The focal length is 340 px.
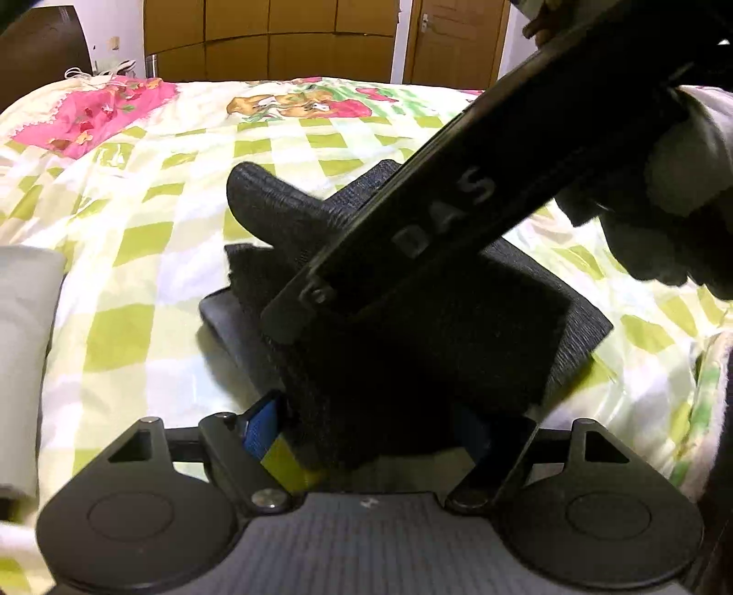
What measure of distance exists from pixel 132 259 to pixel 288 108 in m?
0.533

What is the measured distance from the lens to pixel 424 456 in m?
0.139

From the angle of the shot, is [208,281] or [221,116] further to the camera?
[221,116]

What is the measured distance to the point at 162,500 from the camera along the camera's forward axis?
0.163 ft

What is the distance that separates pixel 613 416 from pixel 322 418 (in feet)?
0.561

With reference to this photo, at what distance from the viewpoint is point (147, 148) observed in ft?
1.211

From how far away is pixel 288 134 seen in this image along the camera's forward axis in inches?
17.82

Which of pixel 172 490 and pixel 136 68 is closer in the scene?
pixel 172 490

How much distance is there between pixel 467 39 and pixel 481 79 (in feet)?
1.373

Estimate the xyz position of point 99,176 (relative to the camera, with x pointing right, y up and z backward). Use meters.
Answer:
(-0.340, 0.177, -0.305)

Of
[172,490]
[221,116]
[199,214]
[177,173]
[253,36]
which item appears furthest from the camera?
[253,36]

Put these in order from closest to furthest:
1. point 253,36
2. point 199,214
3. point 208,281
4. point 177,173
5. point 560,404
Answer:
point 560,404
point 208,281
point 199,214
point 177,173
point 253,36

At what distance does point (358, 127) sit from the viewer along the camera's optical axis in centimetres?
49.6

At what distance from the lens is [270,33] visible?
4.833 feet

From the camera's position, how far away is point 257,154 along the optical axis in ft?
1.290

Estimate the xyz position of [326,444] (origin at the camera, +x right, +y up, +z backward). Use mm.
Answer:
(-17, -55, -138)

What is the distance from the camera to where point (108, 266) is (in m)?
0.225

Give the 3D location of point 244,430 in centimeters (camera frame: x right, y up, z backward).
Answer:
(-4.0, -3.7, -10.1)

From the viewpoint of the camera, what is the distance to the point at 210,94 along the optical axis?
746 mm

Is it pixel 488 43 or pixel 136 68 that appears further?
pixel 488 43

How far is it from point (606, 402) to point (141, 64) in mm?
1954

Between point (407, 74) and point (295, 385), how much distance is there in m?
2.944

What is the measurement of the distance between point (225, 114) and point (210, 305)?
617 mm
